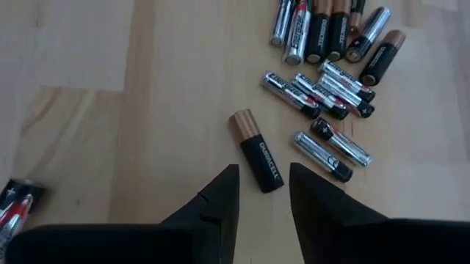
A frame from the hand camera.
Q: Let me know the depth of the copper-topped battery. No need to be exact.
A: 14 cm
